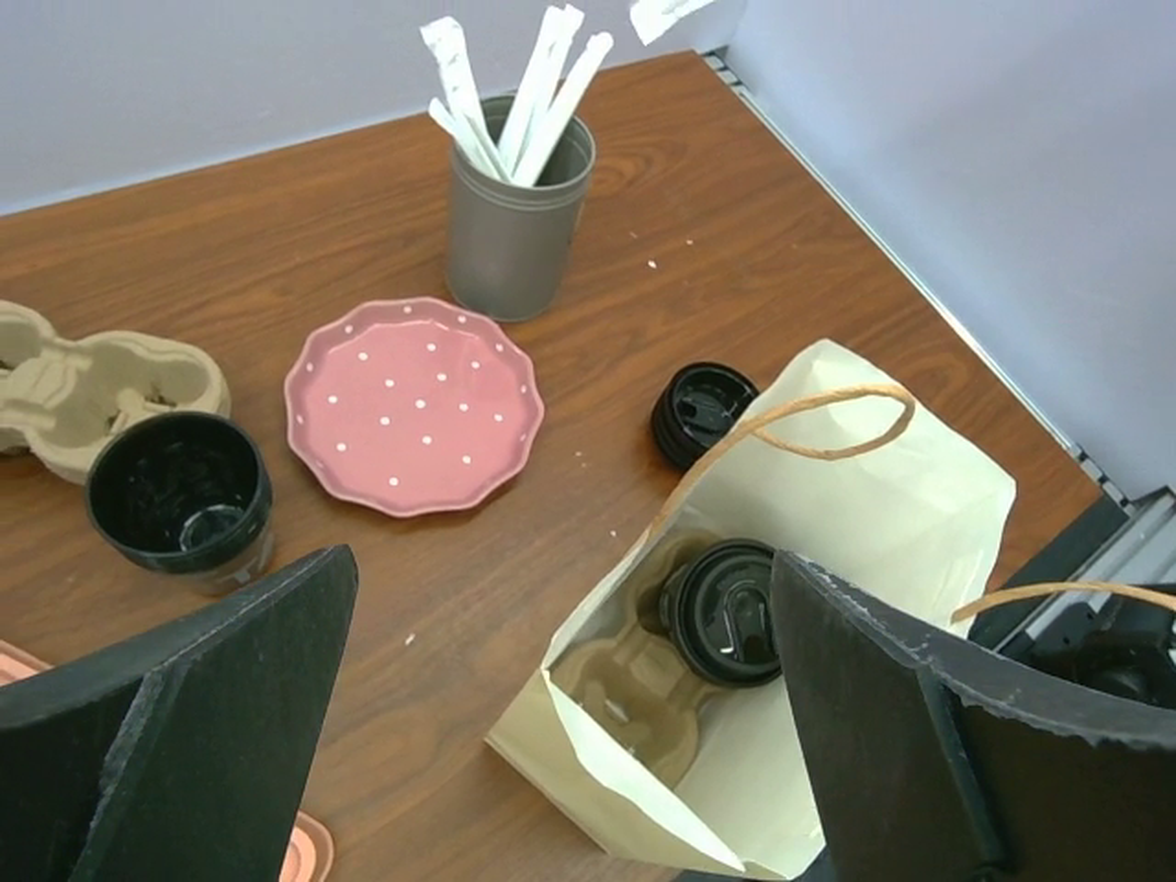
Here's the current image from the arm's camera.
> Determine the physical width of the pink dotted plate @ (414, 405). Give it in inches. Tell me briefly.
The real-world width of the pink dotted plate @ (414, 405) is close to 7.6 inches.
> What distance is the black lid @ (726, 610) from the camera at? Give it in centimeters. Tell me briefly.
The black lid @ (726, 610) has a depth from the camera of 43.1 centimeters.
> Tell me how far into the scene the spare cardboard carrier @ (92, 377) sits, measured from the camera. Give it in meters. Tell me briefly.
In camera coordinates, the spare cardboard carrier @ (92, 377) has a depth of 0.482 meters.
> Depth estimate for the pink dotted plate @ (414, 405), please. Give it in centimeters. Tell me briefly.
From the lens, the pink dotted plate @ (414, 405) is about 57.4 centimeters away.
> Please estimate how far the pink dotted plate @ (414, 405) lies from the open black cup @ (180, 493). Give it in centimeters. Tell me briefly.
Going straight from the pink dotted plate @ (414, 405) to the open black cup @ (180, 493) covers 18.2 centimeters.
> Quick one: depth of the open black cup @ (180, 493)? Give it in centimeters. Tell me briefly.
The camera is separated from the open black cup @ (180, 493) by 44.8 centimeters.
